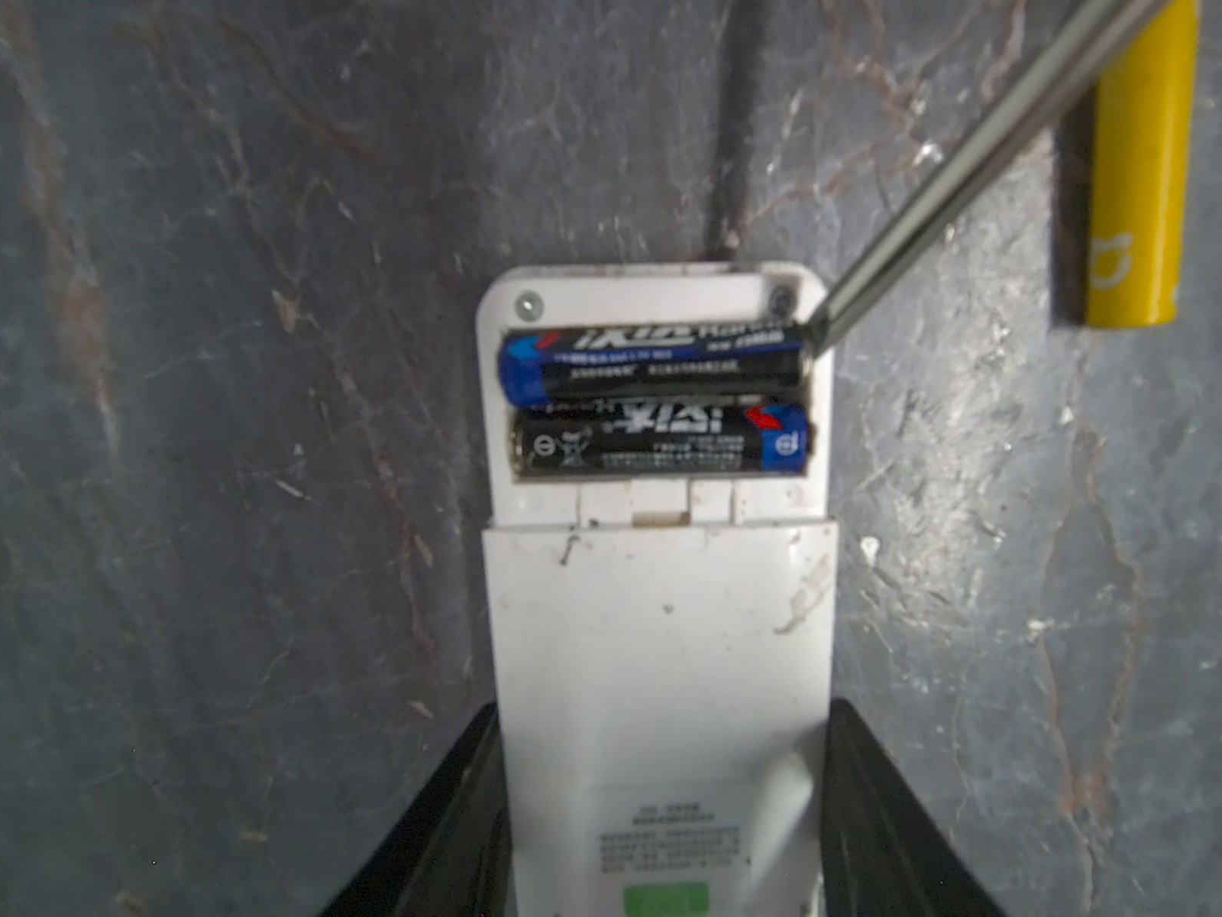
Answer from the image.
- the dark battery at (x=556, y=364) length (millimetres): 43
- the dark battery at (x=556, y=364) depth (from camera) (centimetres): 7.2
